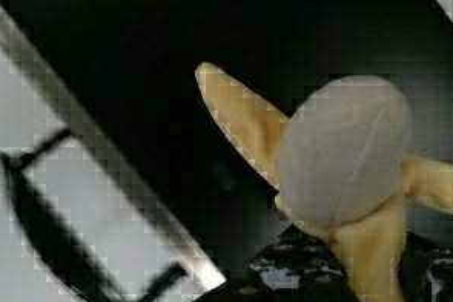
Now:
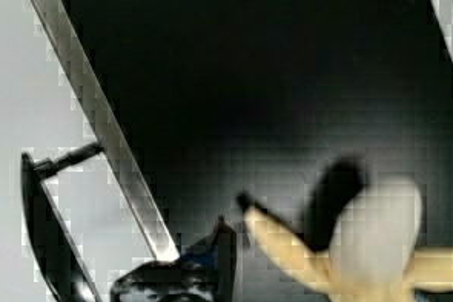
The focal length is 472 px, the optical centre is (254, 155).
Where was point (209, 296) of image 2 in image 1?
on the gripper
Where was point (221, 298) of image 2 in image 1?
on the gripper
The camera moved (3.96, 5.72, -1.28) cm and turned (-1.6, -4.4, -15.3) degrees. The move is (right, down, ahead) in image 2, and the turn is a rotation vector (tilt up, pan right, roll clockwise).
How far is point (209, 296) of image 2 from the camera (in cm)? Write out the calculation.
Match in image 1: it moves with the camera, so can't triangulate
Estimated depth ~ 10.9 cm
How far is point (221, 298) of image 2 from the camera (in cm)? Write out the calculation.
Match in image 1: it moves with the camera, so can't triangulate
Estimated depth ~ 11.2 cm
